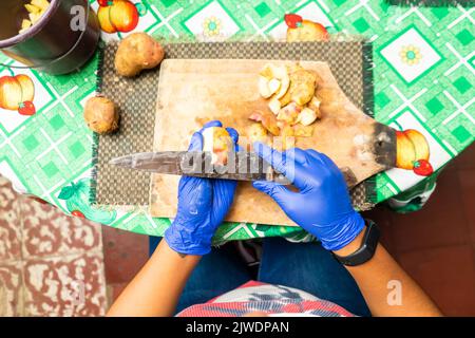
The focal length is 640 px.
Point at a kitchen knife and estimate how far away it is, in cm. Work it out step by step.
Position in the image: (206, 166)
Edges: (111, 160), (354, 176)
Size in pixels = sqrt((354 - 111)**2 + (176 - 160)**2) = 244 px
Actual size ~ 33.7 cm
Distance from the camera = focal length * actual size / size in pixels = 640 * 33.7 / 244 = 88.4 cm
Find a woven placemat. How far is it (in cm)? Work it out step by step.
Position in the image: (146, 90)
Edges: (99, 138), (369, 60)
Size in pixels = sqrt((369 - 99)**2 + (138 - 60)**2) = 281 px
Actual size ~ 41.8 cm
Distance from the camera = focal length * actual size / size in pixels = 640 * 41.8 / 281 = 95.2 cm
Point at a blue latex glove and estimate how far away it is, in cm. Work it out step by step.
Position in the image: (200, 206)
Edges: (187, 254), (222, 125)
Size in pixels = sqrt((222 - 187)**2 + (254 - 125)**2) = 134 px
Actual size ~ 18.9 cm
Distance from the camera = focal length * actual size / size in pixels = 640 * 18.9 / 134 = 90.3 cm
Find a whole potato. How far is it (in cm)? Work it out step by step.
Position in the image: (137, 54)
Edges: (115, 66), (158, 43)
Size in pixels = sqrt((158 - 115)**2 + (66 - 43)**2) = 49 px
Actual size ~ 7.0 cm
Distance from the camera = focal length * actual size / size in pixels = 640 * 7.0 / 49 = 91.4 cm
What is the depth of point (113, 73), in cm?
96.8
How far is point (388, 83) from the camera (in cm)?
94.5
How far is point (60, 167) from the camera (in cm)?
96.8
